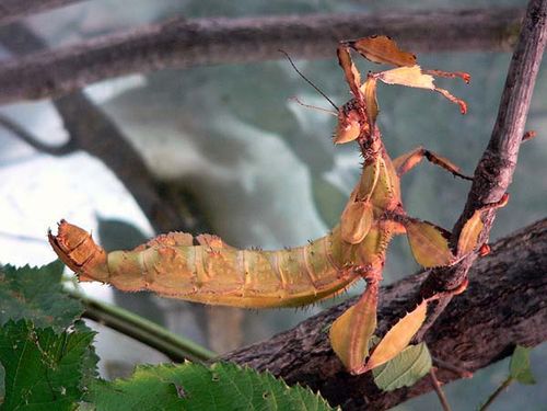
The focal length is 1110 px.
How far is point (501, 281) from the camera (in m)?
0.23
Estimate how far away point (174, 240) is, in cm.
23.4
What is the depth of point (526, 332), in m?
0.23
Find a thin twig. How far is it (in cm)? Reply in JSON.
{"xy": [142, 330], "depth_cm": 27.7}
